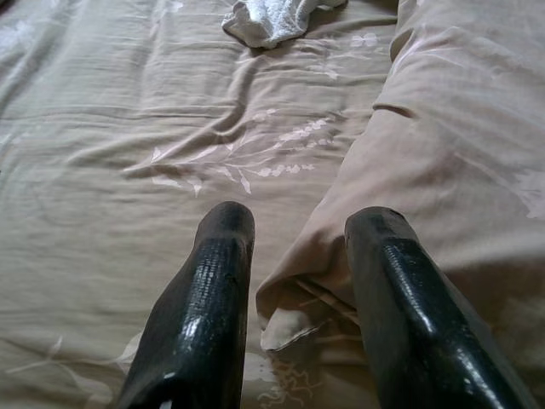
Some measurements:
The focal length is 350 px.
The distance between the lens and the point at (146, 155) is 41.7 cm.
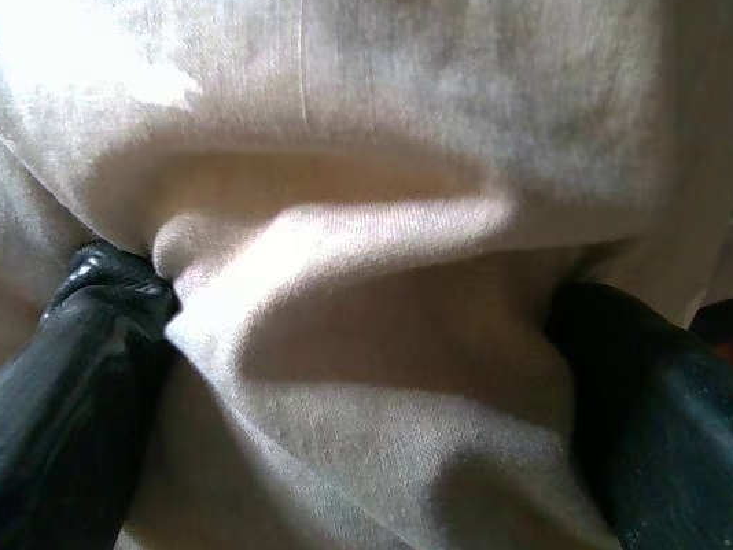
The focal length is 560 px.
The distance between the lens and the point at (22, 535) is 5.3 cm.
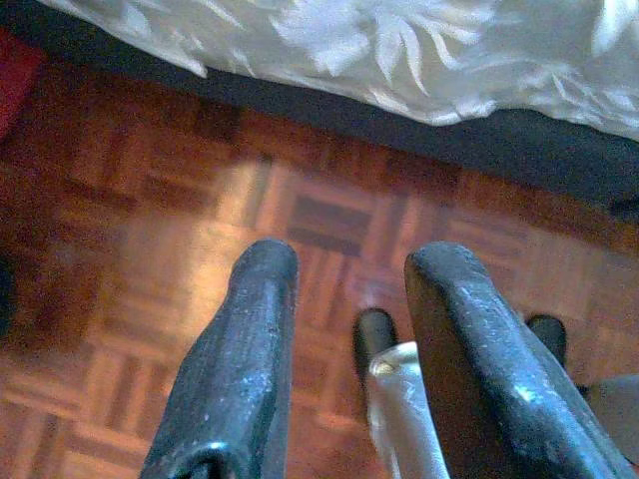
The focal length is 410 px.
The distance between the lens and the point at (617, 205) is 56.2 cm.
